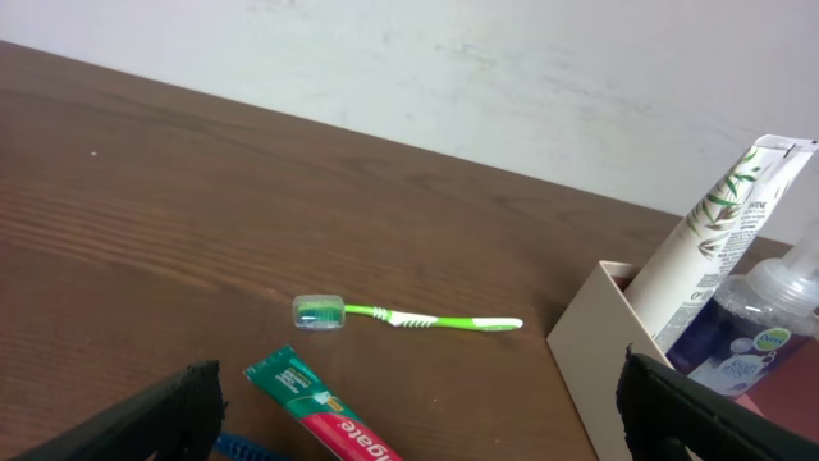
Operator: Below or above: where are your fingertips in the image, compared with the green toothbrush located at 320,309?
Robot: below
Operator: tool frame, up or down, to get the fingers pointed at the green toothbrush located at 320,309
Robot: down
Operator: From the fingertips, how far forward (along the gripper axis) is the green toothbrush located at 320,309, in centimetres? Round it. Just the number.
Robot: 18
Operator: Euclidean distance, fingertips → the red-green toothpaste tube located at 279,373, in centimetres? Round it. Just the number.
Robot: 19
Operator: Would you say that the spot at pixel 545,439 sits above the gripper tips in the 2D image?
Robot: no
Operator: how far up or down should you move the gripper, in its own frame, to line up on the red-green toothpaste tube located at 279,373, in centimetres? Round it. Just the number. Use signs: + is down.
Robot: 12
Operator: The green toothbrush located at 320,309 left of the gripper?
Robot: yes
